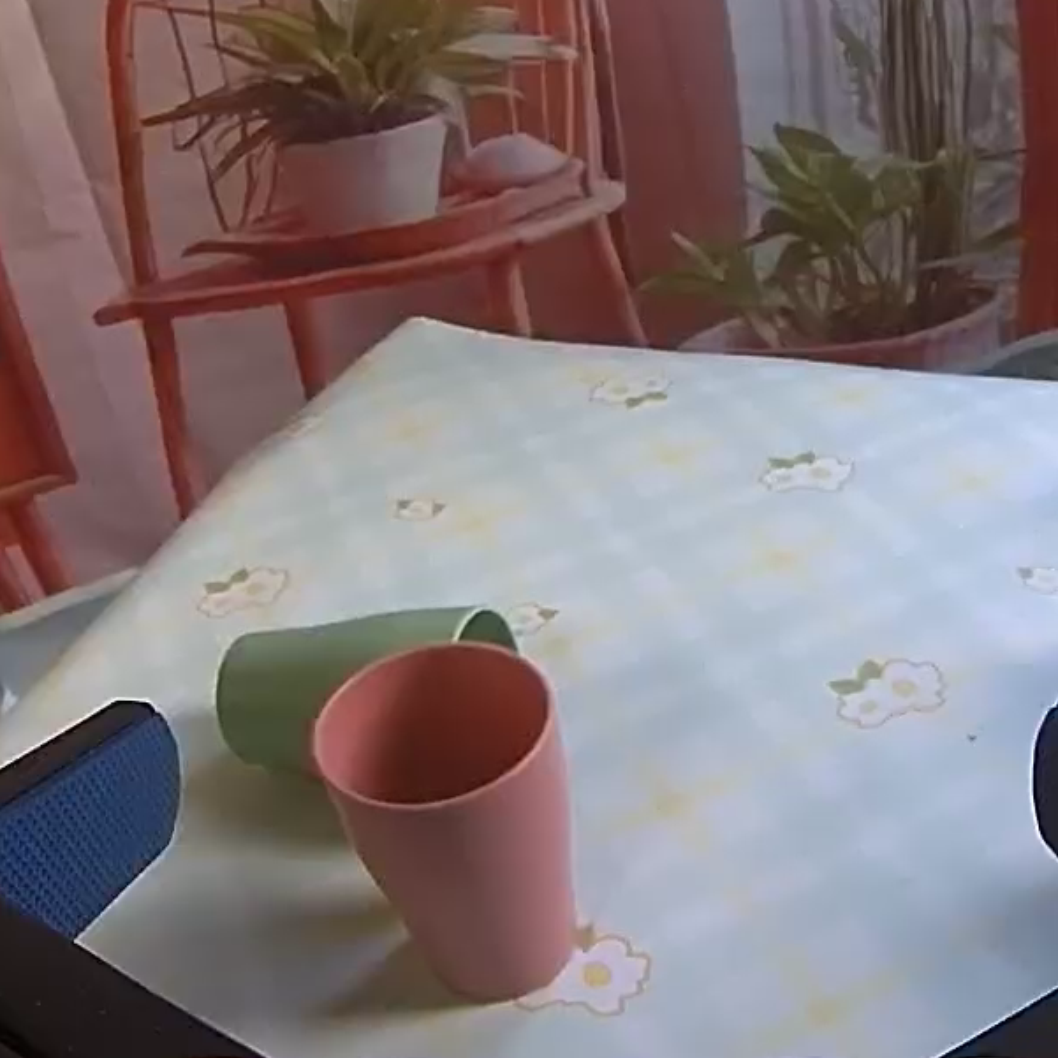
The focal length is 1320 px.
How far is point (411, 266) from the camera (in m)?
1.103
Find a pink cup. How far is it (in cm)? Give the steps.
Position in the image: (437, 754)
Endpoints: (353, 846), (567, 802)
Size in the image = sqrt((567 - 353)**2 + (846 - 802)**2) = 218 px
Actual size ~ 6.2 cm
Distance = focal length * actual size / size in the image = 1320 * 6.2 / 218 = 37.5 cm
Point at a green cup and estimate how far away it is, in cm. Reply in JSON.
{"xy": [271, 675], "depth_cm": 46.9}
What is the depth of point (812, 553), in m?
0.578
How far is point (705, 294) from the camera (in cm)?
119.5
